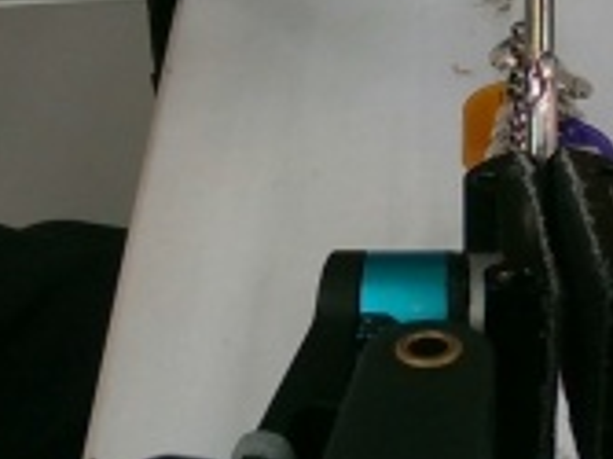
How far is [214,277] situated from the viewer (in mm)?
338

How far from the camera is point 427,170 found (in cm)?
34.4

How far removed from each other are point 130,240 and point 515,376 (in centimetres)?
29.5

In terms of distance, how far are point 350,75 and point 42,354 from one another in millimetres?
227

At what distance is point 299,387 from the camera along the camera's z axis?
0.260 ft

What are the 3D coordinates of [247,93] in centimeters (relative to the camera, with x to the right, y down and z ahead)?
(-2.7, -6.6, 39.9)

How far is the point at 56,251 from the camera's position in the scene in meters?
0.496

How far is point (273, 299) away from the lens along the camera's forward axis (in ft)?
1.066

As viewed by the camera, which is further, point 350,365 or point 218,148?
point 218,148

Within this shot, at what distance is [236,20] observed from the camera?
0.434 meters

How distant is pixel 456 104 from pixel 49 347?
0.851 ft

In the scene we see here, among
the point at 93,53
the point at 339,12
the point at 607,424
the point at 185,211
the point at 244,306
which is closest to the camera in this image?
the point at 607,424

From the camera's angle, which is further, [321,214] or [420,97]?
[420,97]

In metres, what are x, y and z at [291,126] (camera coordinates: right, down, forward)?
(-0.006, -0.048, 0.379)

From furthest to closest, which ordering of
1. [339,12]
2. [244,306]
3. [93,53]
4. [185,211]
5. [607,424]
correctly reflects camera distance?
[93,53], [339,12], [185,211], [244,306], [607,424]

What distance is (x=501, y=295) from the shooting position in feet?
0.266

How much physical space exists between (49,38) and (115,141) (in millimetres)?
288

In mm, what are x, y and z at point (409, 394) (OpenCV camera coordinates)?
(8, 13, 64)

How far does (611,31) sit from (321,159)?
0.511 ft

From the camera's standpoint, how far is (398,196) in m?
0.340

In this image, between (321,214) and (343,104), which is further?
(343,104)

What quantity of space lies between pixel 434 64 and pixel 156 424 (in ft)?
0.668

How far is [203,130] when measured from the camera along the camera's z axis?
0.390m
